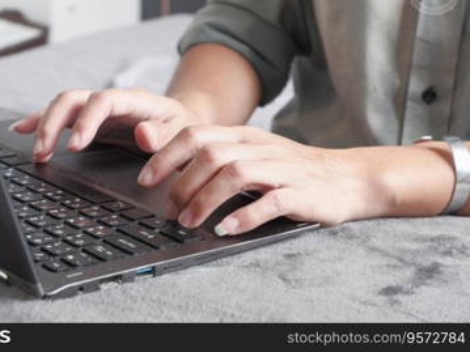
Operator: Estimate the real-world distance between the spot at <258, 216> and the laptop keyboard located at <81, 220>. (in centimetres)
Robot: roughly 15.3cm
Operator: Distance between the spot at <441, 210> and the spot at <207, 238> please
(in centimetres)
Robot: roughly 26.5cm
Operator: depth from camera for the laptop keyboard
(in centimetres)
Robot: roughly 111.6cm
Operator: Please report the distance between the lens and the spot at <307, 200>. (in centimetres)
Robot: roughly 116.2cm
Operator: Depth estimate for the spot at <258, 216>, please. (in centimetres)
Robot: roughly 112.6cm
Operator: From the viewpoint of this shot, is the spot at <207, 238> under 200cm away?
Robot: yes
